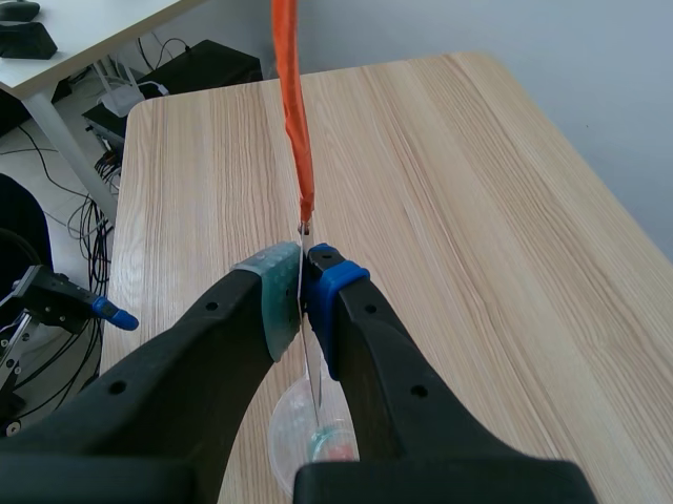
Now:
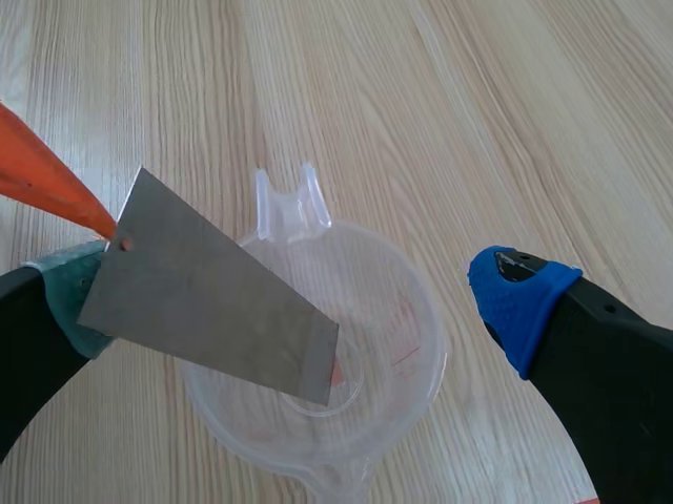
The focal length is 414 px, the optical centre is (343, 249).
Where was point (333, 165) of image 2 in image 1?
hidden
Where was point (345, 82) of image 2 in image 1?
[353, 245]
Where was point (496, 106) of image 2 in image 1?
[458, 260]
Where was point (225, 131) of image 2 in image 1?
hidden
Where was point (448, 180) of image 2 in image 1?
[425, 316]
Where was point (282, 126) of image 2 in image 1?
hidden
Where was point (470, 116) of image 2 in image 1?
[440, 268]
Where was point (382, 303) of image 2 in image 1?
hidden
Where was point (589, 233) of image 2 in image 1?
[523, 353]
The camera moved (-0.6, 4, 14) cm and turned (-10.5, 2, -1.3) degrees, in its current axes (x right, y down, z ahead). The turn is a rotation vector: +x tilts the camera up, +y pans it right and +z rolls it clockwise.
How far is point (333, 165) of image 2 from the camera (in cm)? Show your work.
In image 1: hidden, so can't triangulate
Estimated depth ≈ 28.7 cm
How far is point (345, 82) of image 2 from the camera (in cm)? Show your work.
In image 1: (353, 245)
Lens distortion: small
Without the rotation = (353, 245) rotated by (10.5, -2, 1.3) degrees = (340, 168)
Shift in y = 168 − 82 = 86 px
Pixels from centre = 168 − 249 = -81 px
Depth = (focal length × move down − pixels from centre × move ahead) ÷ shift = (414 × 4 − (-81) × 14) ÷ 86 = (1656 − (-1134)) ÷ 86 = 2790 ÷ 86 = 32.4 cm
